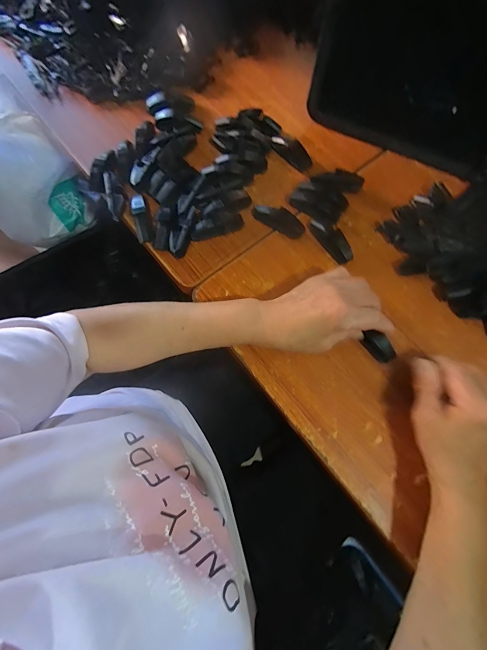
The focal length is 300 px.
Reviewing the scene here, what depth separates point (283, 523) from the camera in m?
0.69

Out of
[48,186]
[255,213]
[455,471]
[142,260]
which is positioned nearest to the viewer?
[455,471]

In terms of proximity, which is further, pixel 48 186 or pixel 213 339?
pixel 48 186

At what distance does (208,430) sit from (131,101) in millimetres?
699

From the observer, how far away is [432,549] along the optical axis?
277 mm

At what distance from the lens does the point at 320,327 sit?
305 millimetres

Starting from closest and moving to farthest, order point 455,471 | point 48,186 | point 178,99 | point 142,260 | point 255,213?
point 455,471 < point 255,213 < point 178,99 < point 48,186 < point 142,260

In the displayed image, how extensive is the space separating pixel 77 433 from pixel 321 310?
0.782ft

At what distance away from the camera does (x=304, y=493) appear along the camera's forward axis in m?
0.71

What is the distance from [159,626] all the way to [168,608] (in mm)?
13

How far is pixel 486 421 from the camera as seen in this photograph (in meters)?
0.27

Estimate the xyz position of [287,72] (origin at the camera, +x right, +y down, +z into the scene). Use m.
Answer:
(0.076, -0.436, 0.521)

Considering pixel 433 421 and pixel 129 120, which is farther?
pixel 129 120

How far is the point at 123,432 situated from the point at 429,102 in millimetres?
620

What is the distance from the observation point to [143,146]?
0.43 m

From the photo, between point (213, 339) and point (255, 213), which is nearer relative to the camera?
point (213, 339)

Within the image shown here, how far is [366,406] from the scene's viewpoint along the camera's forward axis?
1.139ft

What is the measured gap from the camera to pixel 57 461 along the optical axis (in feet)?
0.66

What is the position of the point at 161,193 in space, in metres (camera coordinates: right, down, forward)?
(-0.112, -0.180, 0.413)

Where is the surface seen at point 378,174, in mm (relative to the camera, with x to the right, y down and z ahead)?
(200, -223, 445)

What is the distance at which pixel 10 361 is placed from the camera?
9.03 inches

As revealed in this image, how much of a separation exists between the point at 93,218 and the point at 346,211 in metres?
0.66

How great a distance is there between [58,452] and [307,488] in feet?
2.14
